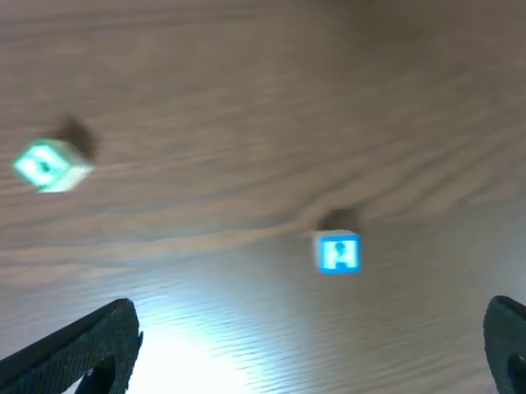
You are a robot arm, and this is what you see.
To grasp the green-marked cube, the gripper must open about 4 centimeters.
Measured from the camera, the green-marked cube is 26 centimeters away.
